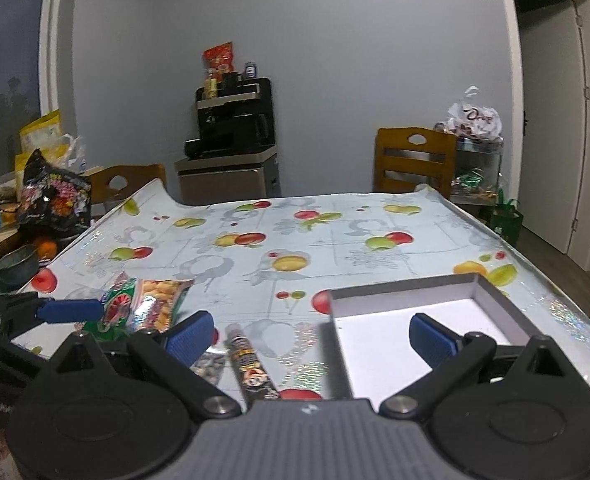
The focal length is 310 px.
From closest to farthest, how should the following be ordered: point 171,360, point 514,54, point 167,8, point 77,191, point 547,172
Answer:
point 171,360
point 77,191
point 514,54
point 167,8
point 547,172

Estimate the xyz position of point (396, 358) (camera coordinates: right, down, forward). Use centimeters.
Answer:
(10.0, 11.7, 27.8)

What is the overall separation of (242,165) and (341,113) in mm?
583

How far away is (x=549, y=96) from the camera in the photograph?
1.67 metres

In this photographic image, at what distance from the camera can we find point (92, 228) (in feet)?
1.85

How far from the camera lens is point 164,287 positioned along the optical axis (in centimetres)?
33.7

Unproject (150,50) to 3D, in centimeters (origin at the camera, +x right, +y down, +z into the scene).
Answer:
(-87.0, -111.1, 142.3)

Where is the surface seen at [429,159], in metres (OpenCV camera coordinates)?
(0.665, -0.403, 1.394)

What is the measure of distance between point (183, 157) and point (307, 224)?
1.30m

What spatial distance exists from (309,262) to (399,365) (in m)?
0.25

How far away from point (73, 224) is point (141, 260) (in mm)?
277

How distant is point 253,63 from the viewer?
1424 millimetres

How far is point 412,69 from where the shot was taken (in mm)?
1310

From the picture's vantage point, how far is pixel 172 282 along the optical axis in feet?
1.15

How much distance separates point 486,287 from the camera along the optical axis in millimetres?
316

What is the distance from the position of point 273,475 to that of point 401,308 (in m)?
0.34

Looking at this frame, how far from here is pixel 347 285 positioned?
1.380 ft

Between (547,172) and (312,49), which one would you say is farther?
(547,172)

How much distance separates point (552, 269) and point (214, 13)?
2786mm

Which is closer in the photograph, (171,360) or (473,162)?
(171,360)

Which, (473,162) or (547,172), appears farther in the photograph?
(547,172)

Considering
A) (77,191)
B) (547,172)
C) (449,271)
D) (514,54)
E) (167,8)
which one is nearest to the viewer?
(449,271)

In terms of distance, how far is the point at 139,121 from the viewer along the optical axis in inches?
57.29
